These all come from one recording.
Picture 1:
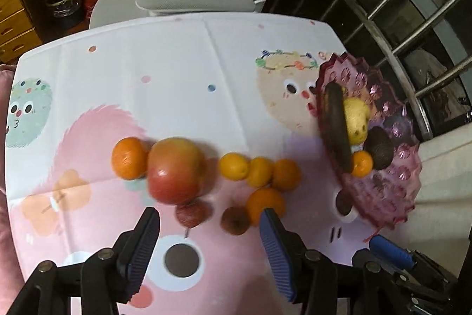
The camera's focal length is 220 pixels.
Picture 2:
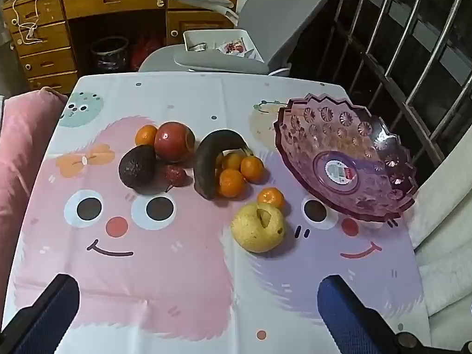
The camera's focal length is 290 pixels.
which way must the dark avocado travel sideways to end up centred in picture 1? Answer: left
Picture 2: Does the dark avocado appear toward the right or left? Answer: left
